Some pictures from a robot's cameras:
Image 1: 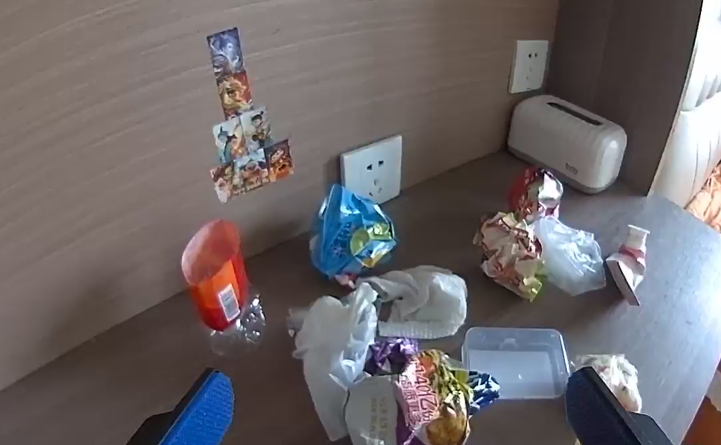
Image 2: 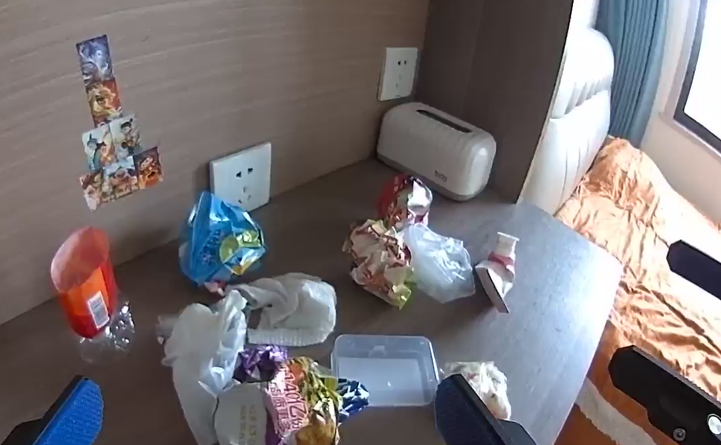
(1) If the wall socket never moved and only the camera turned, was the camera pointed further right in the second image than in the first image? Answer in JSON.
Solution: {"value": "yes"}
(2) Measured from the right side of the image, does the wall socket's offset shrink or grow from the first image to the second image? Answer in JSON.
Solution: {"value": "grow"}
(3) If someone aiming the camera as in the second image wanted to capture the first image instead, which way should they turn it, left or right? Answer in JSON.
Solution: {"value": "left"}
